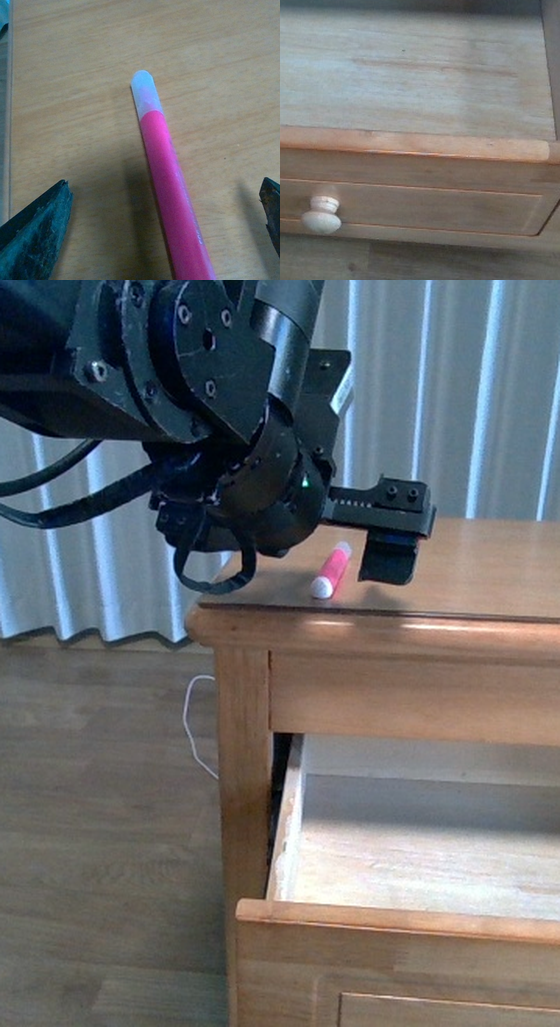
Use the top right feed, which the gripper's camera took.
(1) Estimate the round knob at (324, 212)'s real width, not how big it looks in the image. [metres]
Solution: 0.021 m
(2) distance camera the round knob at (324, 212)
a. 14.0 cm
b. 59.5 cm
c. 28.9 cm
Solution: c
